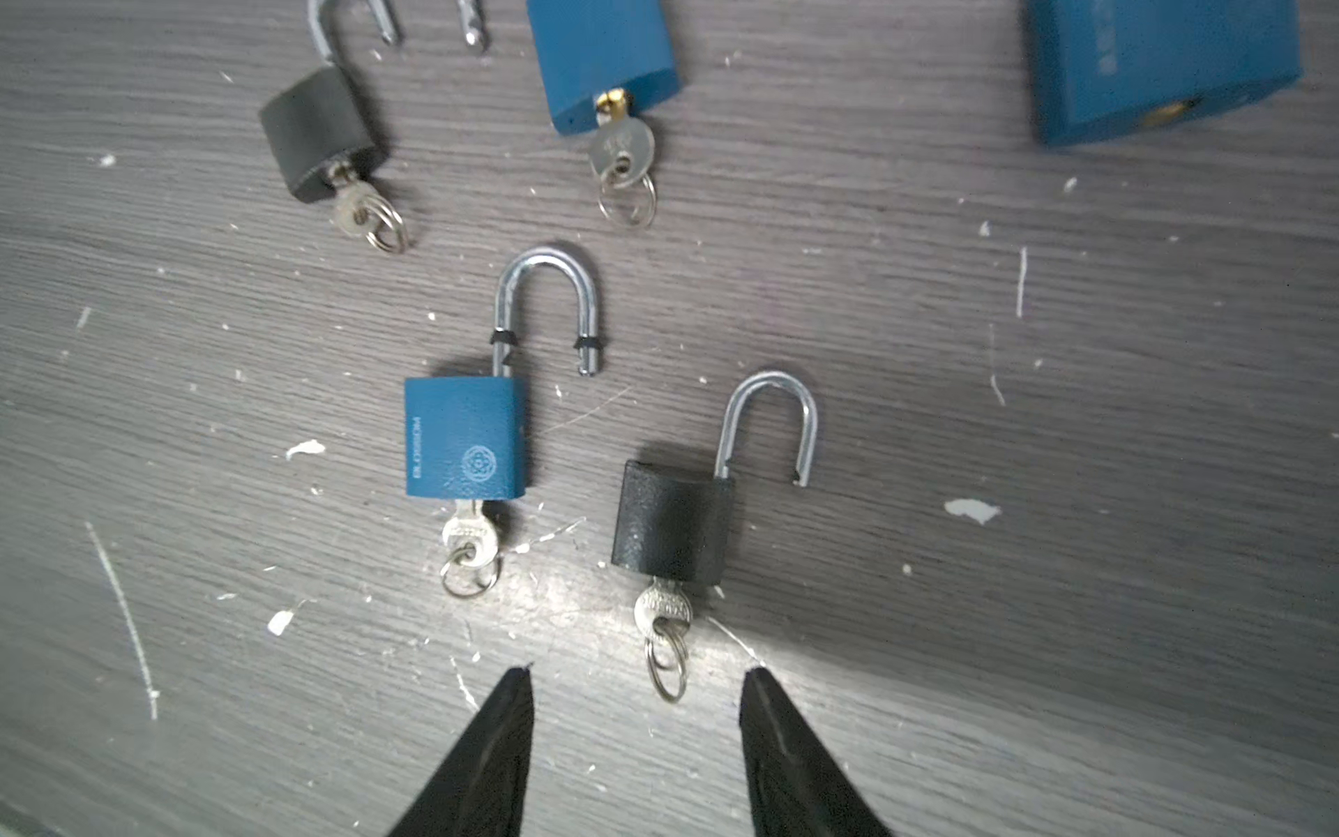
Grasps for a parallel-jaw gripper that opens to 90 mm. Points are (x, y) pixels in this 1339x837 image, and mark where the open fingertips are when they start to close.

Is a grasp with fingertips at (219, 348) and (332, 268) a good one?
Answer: No

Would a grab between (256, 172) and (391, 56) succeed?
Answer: Yes

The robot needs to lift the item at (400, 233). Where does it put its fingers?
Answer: [[289, 225], [413, 133]]

